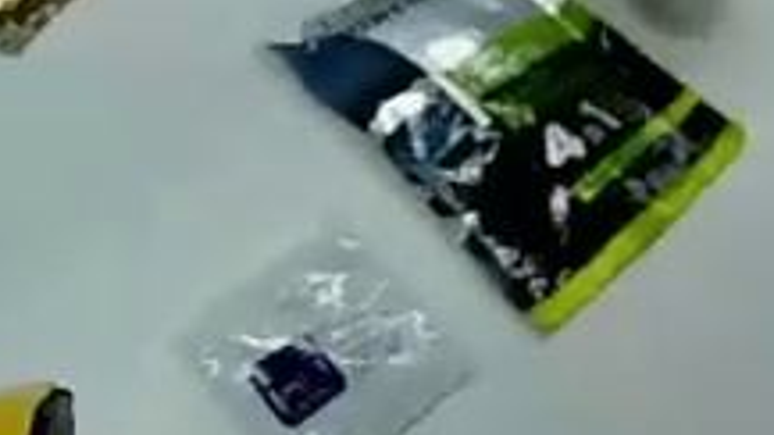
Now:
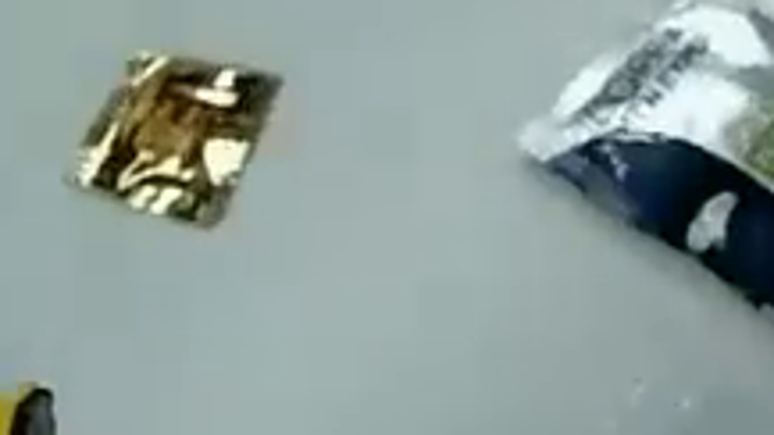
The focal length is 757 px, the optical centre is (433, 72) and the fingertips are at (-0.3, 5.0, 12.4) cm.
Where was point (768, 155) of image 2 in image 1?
[465, 73]
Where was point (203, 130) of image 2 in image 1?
out of view
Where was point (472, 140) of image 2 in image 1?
[235, 29]
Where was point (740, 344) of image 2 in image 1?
[395, 215]
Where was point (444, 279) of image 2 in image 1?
[170, 120]
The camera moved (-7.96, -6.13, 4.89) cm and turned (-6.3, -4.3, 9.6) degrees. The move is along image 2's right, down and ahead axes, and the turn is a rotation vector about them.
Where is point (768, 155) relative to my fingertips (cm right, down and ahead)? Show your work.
Same point in image 1: (465, 73)
Lens distortion: too large to triangulate
Estimated depth ≈ 23.1 cm
Right of the camera ≈ 11.0 cm
Down from the camera ≈ 2.7 cm
From the fingertips = (right, down, depth) − fingertips = (11.0, 2.7, 23.1) − (-0.3, 5.0, 12.4) = (11.3, -2.3, 10.7) cm
If I closed now, would that point be between the fingertips? no
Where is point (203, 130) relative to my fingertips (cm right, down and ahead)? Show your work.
Same point in image 1: out of view, so can't triangulate
Estimated depth ≈ 26.0 cm
Right of the camera ≈ -8.2 cm
Down from the camera ≈ 2.1 cm
From the fingertips = (right, down, depth) − fingertips = (-8.2, 2.1, 26.0) − (-0.3, 5.0, 12.4) = (-7.9, -2.9, 13.6) cm
If I closed now, would that point be between the fingertips? no
